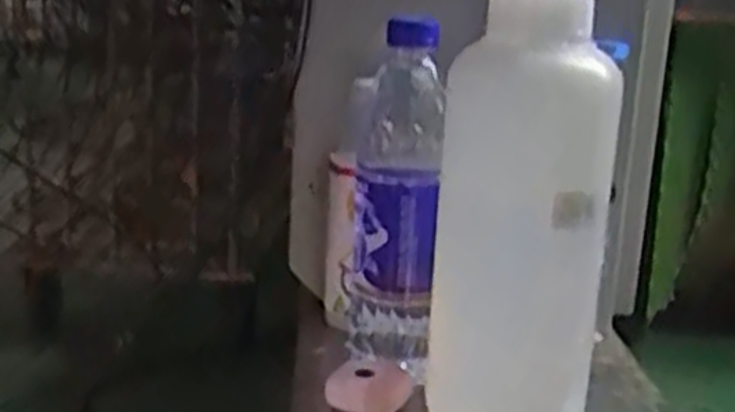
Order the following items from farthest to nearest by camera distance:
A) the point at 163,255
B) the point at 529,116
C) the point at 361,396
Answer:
the point at 163,255 > the point at 361,396 > the point at 529,116

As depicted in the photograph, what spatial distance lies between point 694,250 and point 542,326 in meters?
0.28

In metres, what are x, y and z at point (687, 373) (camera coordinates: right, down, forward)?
(0.235, 0.124, 0.740)

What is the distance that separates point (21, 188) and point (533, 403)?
202.4cm

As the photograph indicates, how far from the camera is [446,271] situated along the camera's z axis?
596 millimetres

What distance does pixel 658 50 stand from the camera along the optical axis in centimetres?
68.8

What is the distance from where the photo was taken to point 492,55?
529mm

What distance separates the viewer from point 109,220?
2.35m

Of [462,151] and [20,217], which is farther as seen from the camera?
[20,217]

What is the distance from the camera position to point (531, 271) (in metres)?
0.56

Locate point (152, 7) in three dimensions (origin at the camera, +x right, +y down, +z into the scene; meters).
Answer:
(-0.486, -0.448, 2.248)

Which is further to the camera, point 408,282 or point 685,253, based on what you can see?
point 685,253

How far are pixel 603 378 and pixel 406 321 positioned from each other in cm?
14.8

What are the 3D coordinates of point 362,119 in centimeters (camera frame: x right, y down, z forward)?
(-0.3, -5.4, 62.2)

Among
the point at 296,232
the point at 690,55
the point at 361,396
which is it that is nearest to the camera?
the point at 361,396

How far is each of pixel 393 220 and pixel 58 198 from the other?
1.93 metres

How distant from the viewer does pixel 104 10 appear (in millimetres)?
2266

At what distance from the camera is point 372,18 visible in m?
0.71

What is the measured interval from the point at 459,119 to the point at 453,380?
0.530 ft

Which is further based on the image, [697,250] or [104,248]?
[104,248]

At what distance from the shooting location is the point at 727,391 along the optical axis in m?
0.72

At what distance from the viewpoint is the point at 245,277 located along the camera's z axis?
2308 millimetres

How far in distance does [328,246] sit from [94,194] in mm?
1751
